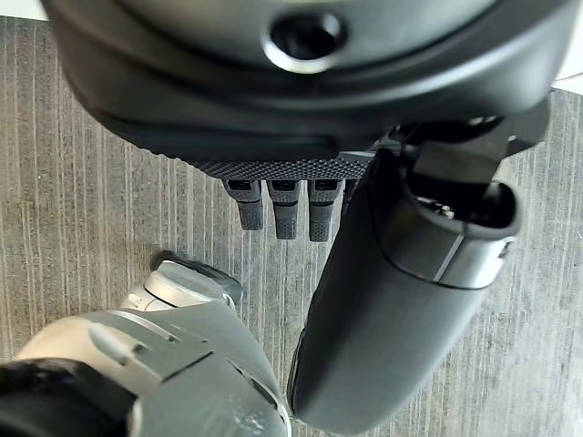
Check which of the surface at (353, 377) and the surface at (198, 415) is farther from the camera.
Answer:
the surface at (198, 415)
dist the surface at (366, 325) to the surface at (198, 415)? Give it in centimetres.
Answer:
11.1 cm
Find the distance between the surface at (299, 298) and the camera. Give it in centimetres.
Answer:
60.4 cm
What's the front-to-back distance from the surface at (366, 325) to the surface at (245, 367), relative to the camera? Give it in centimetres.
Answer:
12.0 cm
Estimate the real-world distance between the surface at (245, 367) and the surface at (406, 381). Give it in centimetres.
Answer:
14.2 cm
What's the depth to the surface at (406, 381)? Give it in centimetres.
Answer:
7.3 cm
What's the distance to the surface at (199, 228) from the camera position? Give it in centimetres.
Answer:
54.3 cm
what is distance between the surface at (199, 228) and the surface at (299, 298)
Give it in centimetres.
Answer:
25.5 cm
